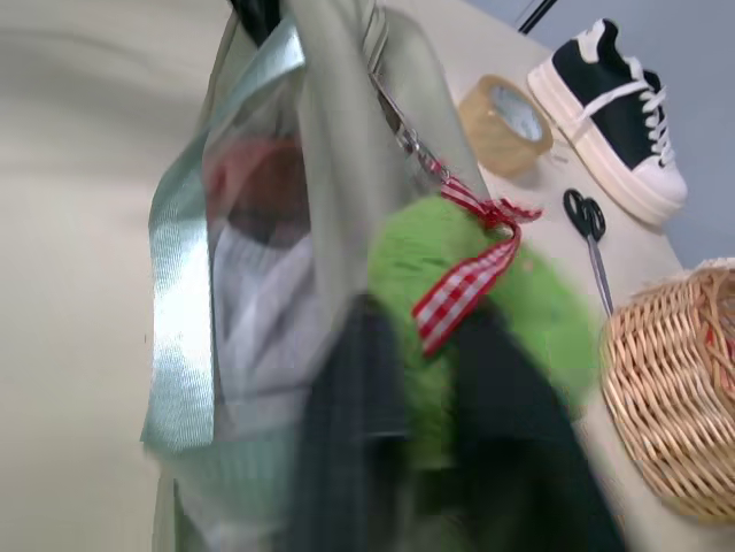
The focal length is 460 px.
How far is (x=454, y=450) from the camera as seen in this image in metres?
0.07

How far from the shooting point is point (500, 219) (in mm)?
103

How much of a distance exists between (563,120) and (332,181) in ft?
1.84

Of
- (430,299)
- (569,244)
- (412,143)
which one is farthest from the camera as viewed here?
(569,244)

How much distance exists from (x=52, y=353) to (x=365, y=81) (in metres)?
0.18

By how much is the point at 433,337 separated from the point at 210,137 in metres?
0.13

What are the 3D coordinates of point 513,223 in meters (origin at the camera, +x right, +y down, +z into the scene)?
(0.035, -0.012, 0.103)

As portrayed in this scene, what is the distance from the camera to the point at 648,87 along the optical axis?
544mm

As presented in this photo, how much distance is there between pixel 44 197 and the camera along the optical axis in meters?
0.23

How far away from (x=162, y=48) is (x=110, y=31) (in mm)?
33

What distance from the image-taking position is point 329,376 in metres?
0.07

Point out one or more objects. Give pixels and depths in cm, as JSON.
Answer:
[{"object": "green plush keychain", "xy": [459, 309], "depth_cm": 7.8}]

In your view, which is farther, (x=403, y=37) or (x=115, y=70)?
(x=115, y=70)

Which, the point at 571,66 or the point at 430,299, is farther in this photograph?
the point at 571,66

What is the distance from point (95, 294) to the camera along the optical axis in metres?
0.22

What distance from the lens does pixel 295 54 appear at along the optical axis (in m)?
0.14

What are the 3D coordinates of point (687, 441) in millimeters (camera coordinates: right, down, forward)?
(237, 120, 324)

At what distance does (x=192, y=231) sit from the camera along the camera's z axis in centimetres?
17.5
